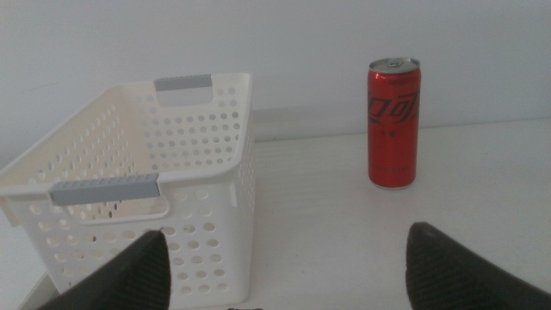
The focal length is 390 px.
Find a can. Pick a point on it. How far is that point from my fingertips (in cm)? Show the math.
Where the fingertips would meet: pixel (288, 256), depth ~ 11.9 cm
Can: pixel (393, 123), depth ~ 41.0 cm
Ahead = object depth - fingertip depth = 41.0 - 11.9 = 29.1 cm
Right of the fingertips ~ 12.1 cm
Down from the fingertips ~ -6.4 cm
Distance = sqrt(ahead**2 + right**2 + down**2) = sqrt(29.1**2 + 12.1**2 + (-6.4)**2) = 32.2 cm
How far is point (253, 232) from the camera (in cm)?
43.3
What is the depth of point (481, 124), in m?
0.631
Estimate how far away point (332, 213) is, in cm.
45.1
